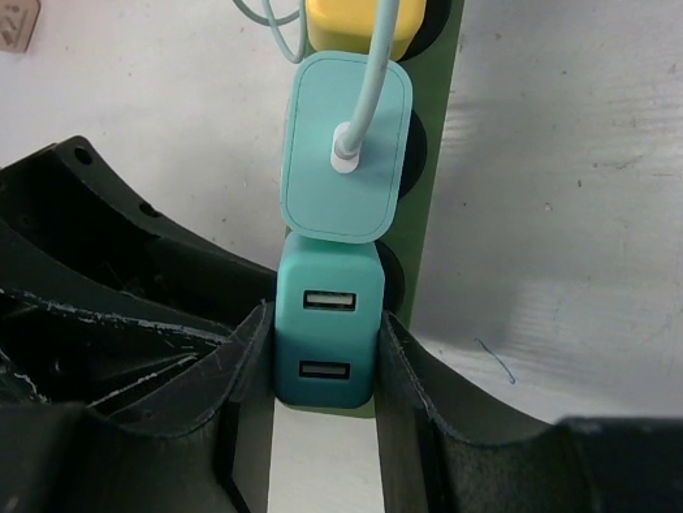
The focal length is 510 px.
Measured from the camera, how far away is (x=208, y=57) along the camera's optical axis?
0.31 metres

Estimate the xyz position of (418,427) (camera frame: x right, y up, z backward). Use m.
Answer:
(0.012, -0.027, -0.080)

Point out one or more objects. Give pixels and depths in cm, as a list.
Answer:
- pale mint charger [344, 147]: 11.2 cm
- green power strip [435, 136]: 14.9 cm
- teal plug [325, 331]: 12.5 cm

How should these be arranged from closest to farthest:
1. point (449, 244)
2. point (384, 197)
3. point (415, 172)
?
point (384, 197) → point (415, 172) → point (449, 244)

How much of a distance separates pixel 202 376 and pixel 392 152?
64 millimetres

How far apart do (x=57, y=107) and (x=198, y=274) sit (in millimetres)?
331

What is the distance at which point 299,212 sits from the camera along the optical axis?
120 mm

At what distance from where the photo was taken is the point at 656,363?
0.593 feet

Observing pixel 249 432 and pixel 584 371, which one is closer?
pixel 249 432

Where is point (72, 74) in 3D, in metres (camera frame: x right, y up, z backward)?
(-0.223, 0.150, -0.416)

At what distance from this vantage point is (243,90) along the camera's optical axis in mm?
296

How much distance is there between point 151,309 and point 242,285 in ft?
0.14

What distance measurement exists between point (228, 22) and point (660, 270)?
258 millimetres

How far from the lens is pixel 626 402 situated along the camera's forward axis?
0.19 meters

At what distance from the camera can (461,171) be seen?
0.721 feet

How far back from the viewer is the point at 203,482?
6.8 cm

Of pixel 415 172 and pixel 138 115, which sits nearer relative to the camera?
pixel 415 172

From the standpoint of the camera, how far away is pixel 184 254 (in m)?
0.20
